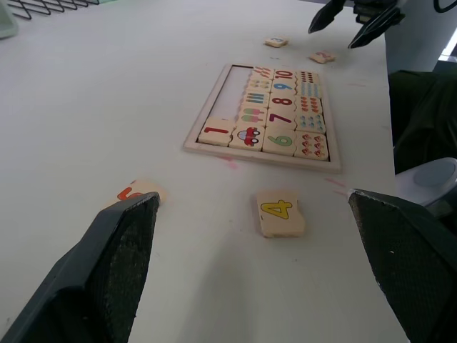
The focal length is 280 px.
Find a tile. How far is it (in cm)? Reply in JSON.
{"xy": [278, 139], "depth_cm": 25.2}
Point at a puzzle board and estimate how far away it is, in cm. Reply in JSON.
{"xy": [265, 114], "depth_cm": 28.5}
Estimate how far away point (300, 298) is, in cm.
15.0
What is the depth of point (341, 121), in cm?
28.9
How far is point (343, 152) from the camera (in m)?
0.250
